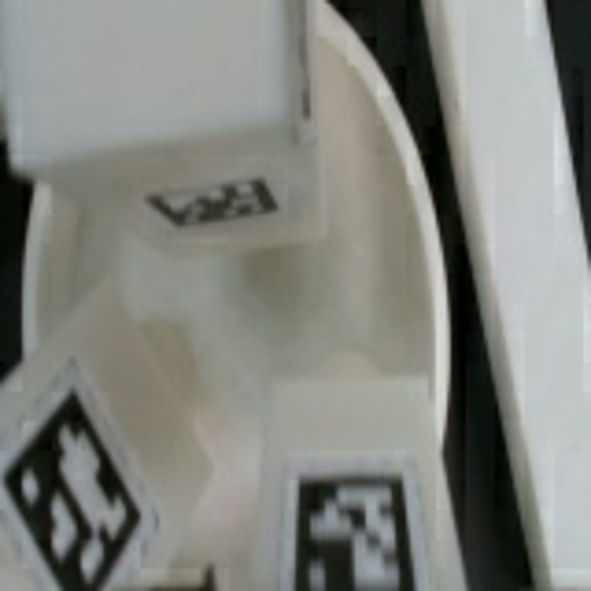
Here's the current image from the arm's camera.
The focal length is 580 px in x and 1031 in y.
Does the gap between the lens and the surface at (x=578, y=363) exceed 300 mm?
no
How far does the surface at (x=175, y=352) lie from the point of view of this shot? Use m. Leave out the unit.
0.154
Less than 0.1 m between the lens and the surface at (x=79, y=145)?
yes
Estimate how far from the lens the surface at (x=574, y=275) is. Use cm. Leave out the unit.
12.7
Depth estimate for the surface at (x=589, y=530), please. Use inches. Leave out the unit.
5.2
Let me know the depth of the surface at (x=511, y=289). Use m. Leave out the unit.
0.129
